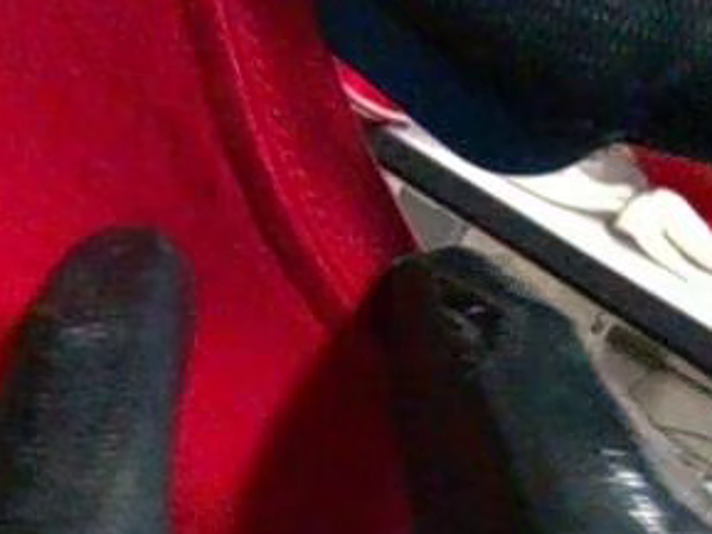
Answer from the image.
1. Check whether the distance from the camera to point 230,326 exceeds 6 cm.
yes
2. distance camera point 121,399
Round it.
approximately 7 cm
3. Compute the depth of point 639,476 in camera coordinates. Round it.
approximately 7 cm
